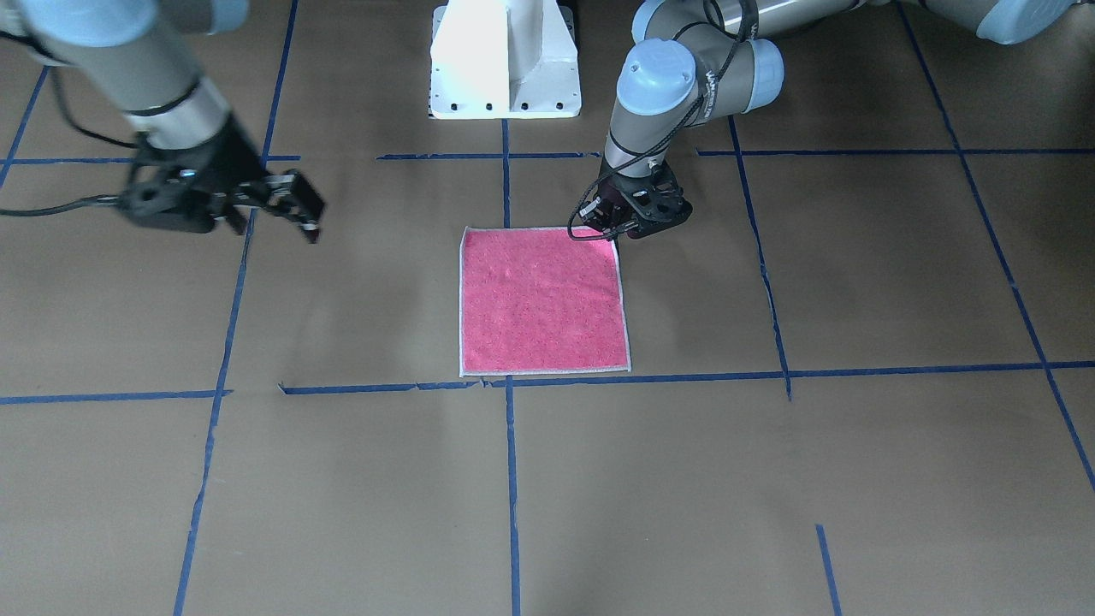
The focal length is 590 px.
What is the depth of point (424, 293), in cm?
88.7
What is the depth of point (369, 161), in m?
0.974
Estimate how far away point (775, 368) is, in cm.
86.4
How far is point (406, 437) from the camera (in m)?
0.799
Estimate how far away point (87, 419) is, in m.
0.787
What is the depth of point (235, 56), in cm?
106.2
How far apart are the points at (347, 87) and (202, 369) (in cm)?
53.9
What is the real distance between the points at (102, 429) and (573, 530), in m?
0.638
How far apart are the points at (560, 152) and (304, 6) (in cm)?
58.4
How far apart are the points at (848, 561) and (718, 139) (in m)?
0.682
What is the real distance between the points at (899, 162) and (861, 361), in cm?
39.7
